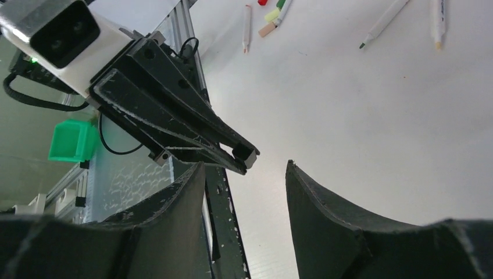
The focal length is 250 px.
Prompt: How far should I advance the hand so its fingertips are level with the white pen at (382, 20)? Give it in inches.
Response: Approx. 9.2 in

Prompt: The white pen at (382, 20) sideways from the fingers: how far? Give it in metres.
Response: Right: 0.172 m

